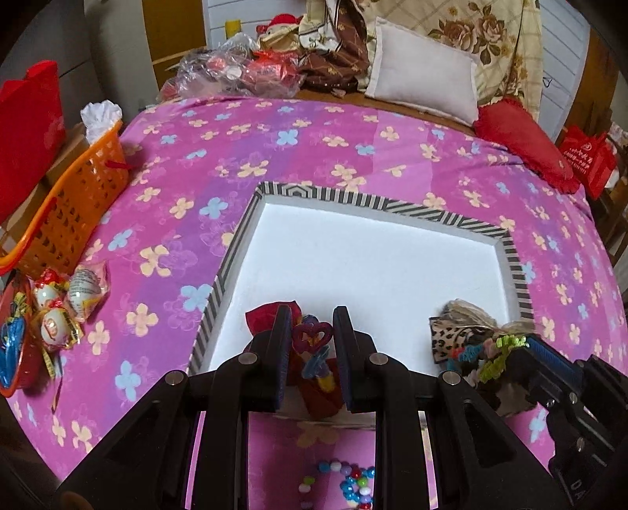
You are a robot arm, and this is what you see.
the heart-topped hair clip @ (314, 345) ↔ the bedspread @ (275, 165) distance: 302 mm
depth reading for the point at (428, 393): 64 mm
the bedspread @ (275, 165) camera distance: 351 mm
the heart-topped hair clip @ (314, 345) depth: 122 mm
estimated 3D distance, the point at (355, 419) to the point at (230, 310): 152 mm
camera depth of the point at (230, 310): 221 mm
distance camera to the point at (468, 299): 230 mm
